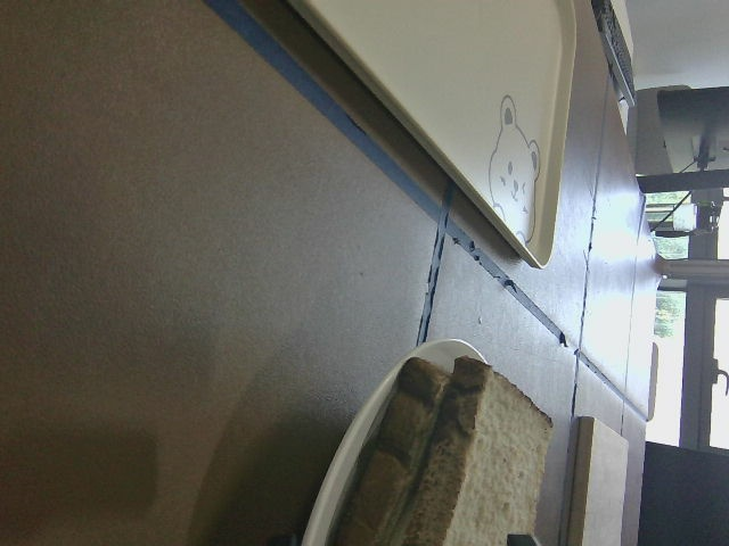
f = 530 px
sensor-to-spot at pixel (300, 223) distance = 20.7 centimetres
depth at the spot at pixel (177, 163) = 16.0 centimetres
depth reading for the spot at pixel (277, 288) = 19.7 centimetres
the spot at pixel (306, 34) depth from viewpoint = 20.7 centimetres
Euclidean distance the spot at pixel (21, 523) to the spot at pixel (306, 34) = 18.4 centimetres
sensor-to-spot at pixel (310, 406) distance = 21.6 centimetres
